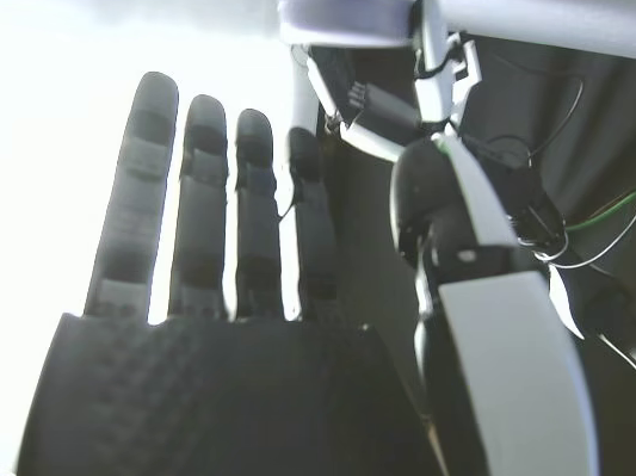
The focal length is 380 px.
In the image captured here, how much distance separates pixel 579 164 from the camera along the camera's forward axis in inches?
31.13

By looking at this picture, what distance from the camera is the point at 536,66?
757 mm

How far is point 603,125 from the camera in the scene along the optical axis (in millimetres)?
757

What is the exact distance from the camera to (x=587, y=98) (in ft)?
2.458

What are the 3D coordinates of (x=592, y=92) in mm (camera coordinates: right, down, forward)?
(539, -288, 743)

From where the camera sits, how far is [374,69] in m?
0.839

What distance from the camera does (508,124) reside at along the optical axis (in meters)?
0.801

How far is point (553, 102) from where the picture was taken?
0.766 metres

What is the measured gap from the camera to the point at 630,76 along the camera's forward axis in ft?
2.361

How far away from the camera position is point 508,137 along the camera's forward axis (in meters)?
0.806
